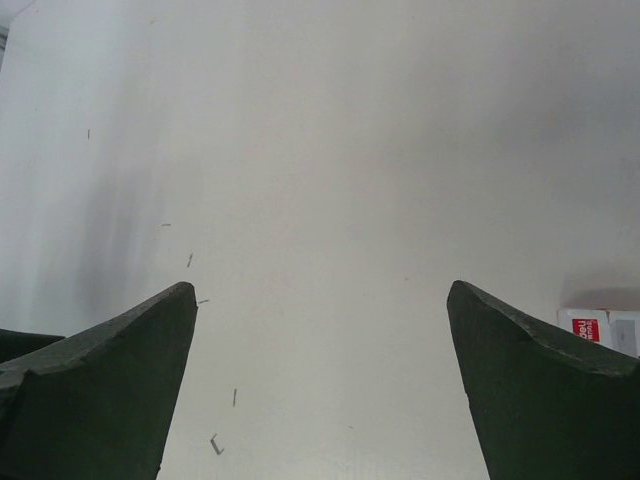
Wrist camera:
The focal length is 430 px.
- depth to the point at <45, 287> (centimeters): 50.7
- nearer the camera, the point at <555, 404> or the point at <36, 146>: point at <555, 404>
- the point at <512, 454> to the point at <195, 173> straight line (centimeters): 34.5
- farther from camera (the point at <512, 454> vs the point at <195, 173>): point at <195, 173>
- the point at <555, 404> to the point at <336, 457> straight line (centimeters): 20.6
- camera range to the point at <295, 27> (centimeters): 34.8
